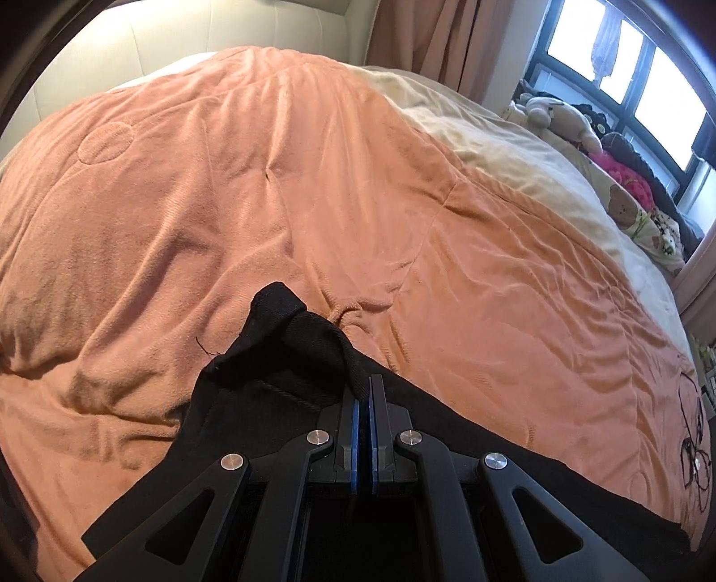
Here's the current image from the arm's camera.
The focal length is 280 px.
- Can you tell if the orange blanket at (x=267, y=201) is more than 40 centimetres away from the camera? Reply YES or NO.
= NO
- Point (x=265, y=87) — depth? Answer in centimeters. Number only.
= 25.6
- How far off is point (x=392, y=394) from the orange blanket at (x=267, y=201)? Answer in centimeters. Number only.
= 20.5
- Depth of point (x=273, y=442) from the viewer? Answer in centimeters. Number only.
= 11.0
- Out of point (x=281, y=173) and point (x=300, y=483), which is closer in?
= point (x=300, y=483)
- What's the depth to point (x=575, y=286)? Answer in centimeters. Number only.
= 34.3
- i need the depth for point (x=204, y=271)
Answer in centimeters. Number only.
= 17.8
